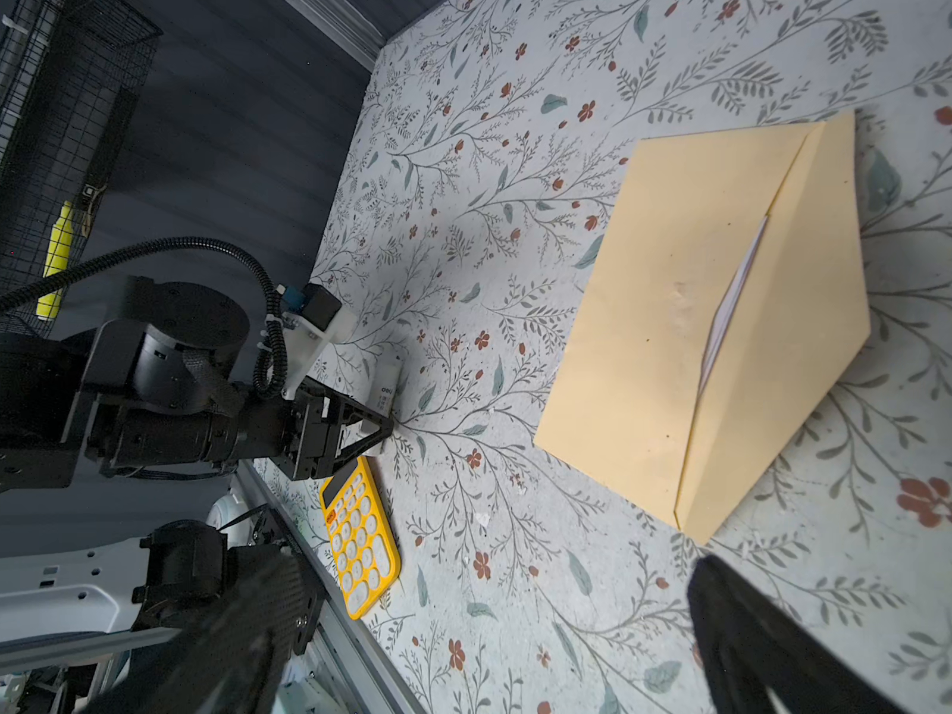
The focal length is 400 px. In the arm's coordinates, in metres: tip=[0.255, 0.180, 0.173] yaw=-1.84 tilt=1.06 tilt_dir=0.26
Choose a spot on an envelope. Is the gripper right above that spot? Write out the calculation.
Envelope: pixel (679, 447)
Spot straight below the gripper: (698, 544)
Offset right in the image ≈ -0.001 m
Offset up in the image ≈ 0.045 m
Image right, in the arm's axes = (cos(yaw), sin(yaw)) = (cos(-1.84), sin(-1.84)) = (-0.266, -0.964)
Image up, in the arm's axes = (-sin(yaw), cos(yaw)) = (0.964, -0.266)
Move = offset right × image right + offset up × image up = -0.001 × (-0.266, -0.964) + 0.045 × (0.964, -0.266) = (0.044, -0.011) m
New position = tip + move = (0.255, 0.180) + (0.044, -0.011) = (0.299, 0.169) m
Length of the move = √(0.044² + (-0.011)²) = 0.045 m
Lined up (within 0.02 m)? 0.045 ≥ 0.02, so no
